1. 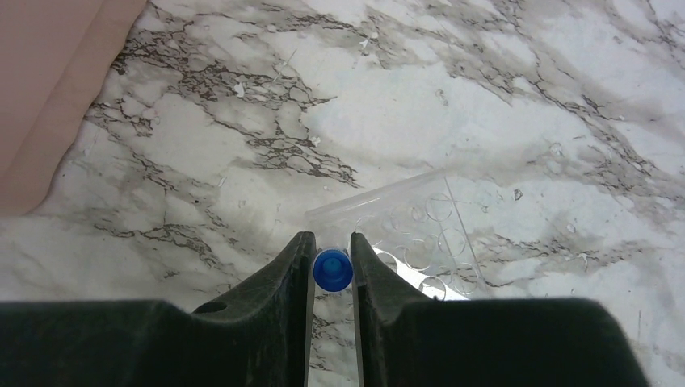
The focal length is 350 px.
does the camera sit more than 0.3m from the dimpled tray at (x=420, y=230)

No.

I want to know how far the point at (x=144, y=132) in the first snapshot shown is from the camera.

Close to 0.198m.

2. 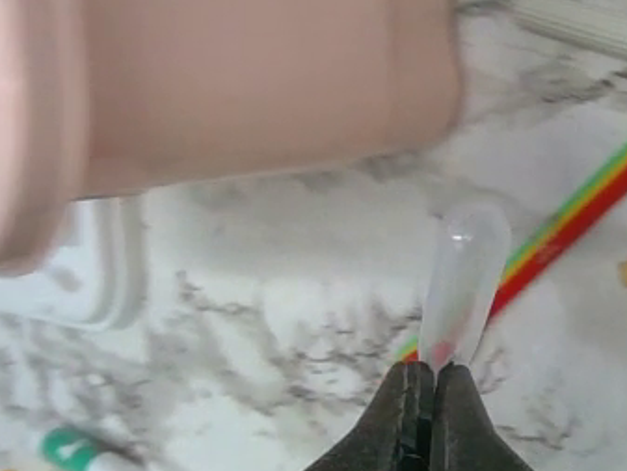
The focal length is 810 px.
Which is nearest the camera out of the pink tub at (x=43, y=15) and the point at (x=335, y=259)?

The pink tub at (x=43, y=15) is closest.

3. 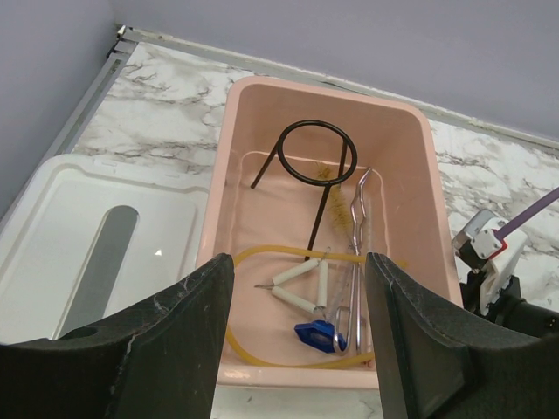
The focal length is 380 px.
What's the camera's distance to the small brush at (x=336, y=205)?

It's 0.453m away.

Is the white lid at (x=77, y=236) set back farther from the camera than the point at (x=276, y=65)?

No.

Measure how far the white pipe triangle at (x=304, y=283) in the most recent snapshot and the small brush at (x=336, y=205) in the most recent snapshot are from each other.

They're about 0.100m apart.

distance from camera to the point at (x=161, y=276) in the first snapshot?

I'd estimate 0.185m.

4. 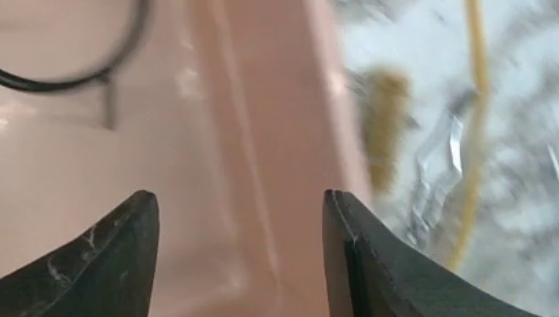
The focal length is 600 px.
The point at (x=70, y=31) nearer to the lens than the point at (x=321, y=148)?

No.

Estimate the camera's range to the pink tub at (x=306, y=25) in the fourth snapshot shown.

Estimated at 0.261m.

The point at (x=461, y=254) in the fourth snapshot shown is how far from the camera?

Somewhere near 0.467m.

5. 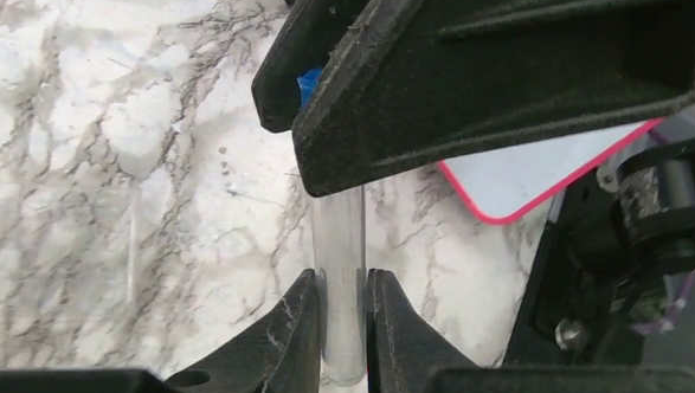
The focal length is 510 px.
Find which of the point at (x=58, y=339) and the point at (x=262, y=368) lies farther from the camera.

The point at (x=58, y=339) is farther.

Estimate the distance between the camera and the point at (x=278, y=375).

Around 0.074m.

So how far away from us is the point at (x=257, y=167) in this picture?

Roughly 0.399m.

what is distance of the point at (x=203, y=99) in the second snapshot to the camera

The camera is 0.167m from the point at (x=203, y=99) in the second snapshot.

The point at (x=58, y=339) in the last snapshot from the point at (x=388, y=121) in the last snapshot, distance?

About 0.298m.

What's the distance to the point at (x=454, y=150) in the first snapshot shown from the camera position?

About 0.222m.

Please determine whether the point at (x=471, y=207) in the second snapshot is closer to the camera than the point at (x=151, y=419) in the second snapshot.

Yes.

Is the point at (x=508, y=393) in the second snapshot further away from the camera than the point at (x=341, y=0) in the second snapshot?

Yes.

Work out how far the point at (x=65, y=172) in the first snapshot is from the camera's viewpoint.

The camera is 0.188m from the point at (x=65, y=172) in the first snapshot.

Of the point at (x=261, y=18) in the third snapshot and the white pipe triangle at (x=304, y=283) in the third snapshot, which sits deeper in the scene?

The point at (x=261, y=18) in the third snapshot sits farther back.

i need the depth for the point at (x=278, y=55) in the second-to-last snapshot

Somewhere near 0.296m.

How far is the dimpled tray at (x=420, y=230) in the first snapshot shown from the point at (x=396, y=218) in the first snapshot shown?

Estimated: 0.016m.

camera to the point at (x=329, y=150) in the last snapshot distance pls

About 0.095m from the camera.

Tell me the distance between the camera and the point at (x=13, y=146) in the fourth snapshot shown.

That's 0.342m.

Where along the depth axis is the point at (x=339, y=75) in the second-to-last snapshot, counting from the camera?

About 0.259m from the camera.

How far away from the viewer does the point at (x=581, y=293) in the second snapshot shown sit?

Close to 0.222m.

